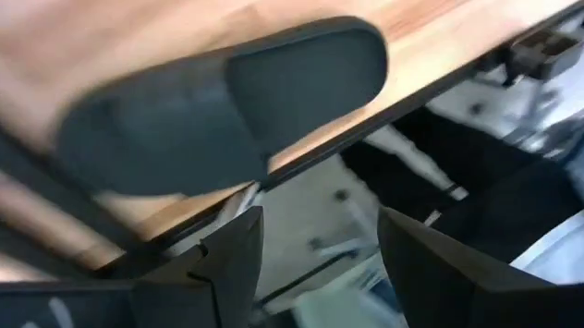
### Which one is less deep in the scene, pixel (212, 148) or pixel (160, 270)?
Pixel (160, 270).

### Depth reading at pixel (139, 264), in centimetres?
About 27.4 cm.

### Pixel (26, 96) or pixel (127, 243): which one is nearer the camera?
Pixel (26, 96).

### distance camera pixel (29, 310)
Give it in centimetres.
About 3.6 cm.

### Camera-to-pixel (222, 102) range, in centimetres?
About 19.3 cm.

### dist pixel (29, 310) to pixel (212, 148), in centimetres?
About 18.3 cm.

